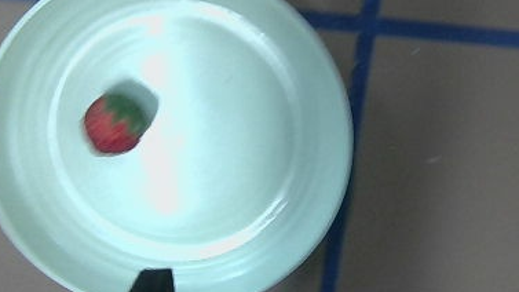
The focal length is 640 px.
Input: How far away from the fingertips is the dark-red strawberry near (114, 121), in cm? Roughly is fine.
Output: approximately 21 centimeters
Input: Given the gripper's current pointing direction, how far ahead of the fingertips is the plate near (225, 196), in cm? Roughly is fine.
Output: approximately 21 centimeters
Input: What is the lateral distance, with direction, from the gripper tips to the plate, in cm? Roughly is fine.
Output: left by 7 centimeters
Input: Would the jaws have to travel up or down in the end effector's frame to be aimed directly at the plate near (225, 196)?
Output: down
